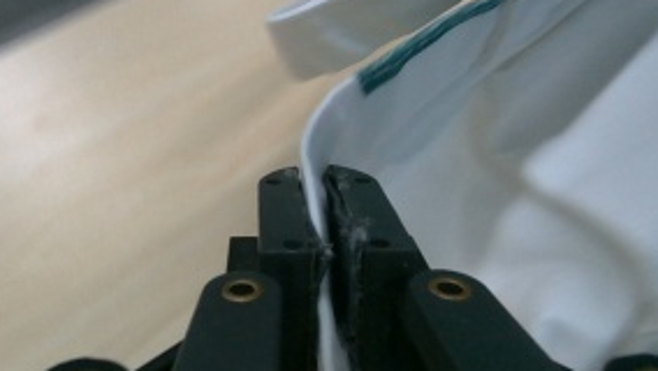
In this picture, how far from the camera is the point at (26, 100)? [centimetres] Leave out the unit.

34.1

The point at (205, 100) closer than 60cm to the lens?

Yes.

distance from the point at (26, 100) to the point at (149, 219)? [centimetres] Leave out the unit.

16.5

